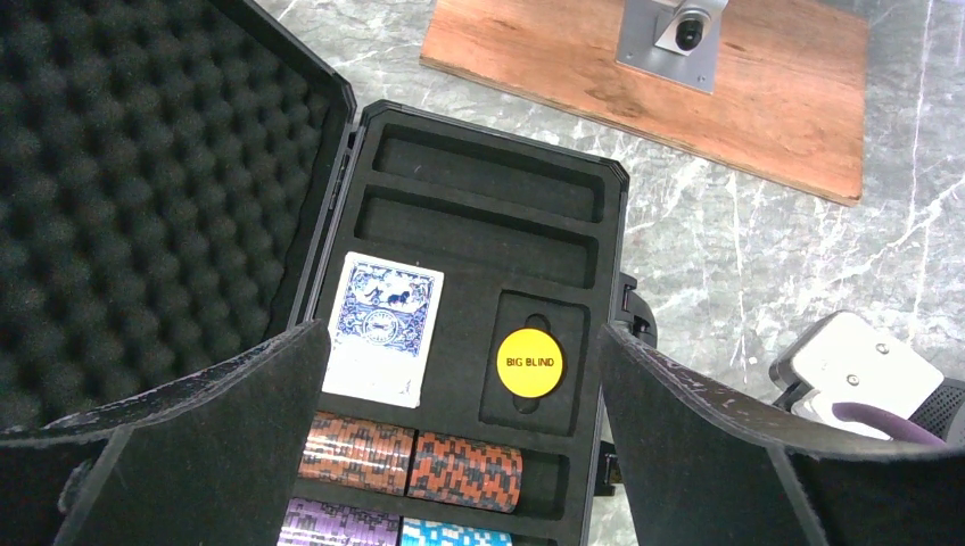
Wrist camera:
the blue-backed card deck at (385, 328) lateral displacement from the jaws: left: 57 millimeters
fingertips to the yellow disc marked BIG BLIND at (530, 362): 207 millimeters
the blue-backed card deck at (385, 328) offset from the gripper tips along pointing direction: 93 millimeters
